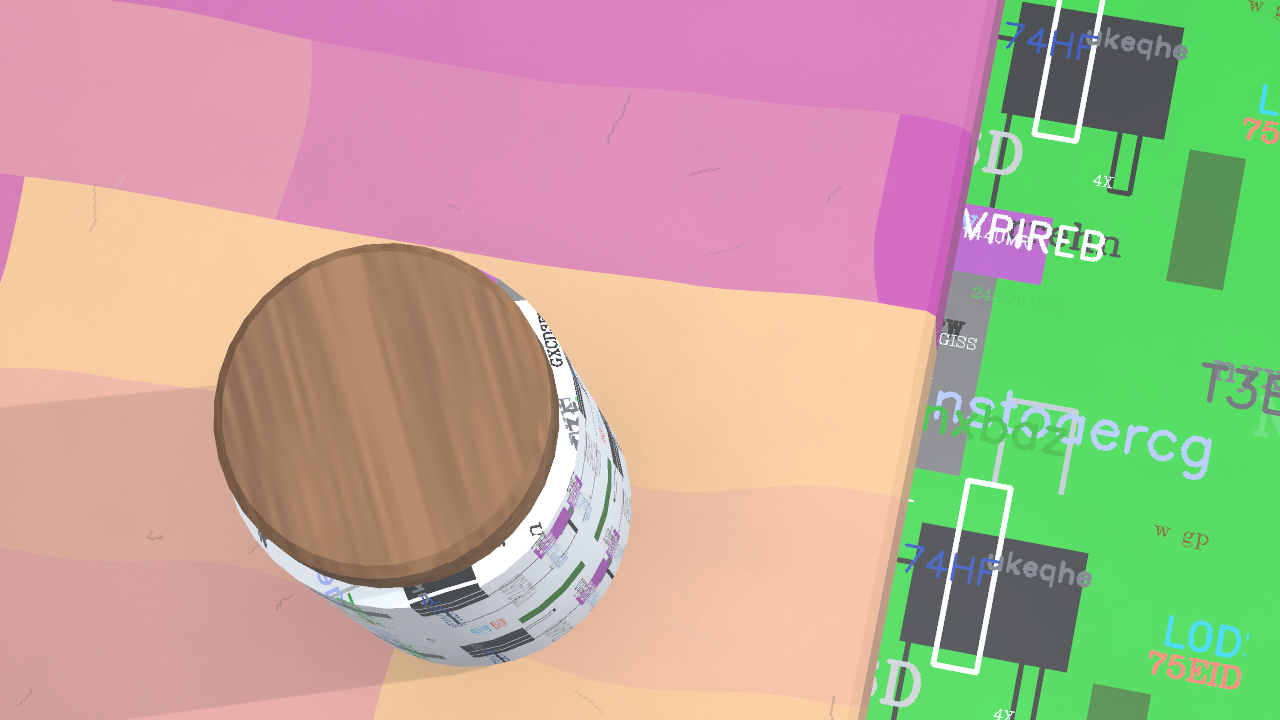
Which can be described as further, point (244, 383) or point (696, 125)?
point (696, 125)

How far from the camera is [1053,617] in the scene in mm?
1609

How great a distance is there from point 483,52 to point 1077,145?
984 mm

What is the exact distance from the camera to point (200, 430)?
2.290 ft

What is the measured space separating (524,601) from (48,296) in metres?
0.147

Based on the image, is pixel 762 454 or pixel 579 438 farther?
pixel 762 454

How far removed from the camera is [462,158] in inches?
27.74

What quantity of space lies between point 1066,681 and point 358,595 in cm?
104.8

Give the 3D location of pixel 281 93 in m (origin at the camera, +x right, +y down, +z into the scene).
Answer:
(-0.077, -0.057, 0.712)

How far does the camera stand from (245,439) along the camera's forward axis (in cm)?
58.2

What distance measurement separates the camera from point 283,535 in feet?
1.896

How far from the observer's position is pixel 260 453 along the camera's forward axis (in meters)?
0.581

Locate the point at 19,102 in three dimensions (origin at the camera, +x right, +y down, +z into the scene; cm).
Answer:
(-13.5, -5.6, 71.8)

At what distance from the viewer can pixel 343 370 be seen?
583 mm

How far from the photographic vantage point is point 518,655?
67.0 cm

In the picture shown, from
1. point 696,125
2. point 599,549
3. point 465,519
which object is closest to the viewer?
point 465,519

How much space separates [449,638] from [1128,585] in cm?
101.5

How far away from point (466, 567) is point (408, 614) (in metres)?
0.022

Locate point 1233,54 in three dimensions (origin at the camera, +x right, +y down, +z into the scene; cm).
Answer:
(29.8, -15.4, 166.0)

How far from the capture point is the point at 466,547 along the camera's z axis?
0.575m

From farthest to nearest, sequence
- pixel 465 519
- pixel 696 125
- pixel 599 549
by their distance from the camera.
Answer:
pixel 696 125, pixel 599 549, pixel 465 519

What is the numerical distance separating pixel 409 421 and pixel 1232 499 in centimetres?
108.5

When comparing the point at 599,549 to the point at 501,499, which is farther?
the point at 599,549
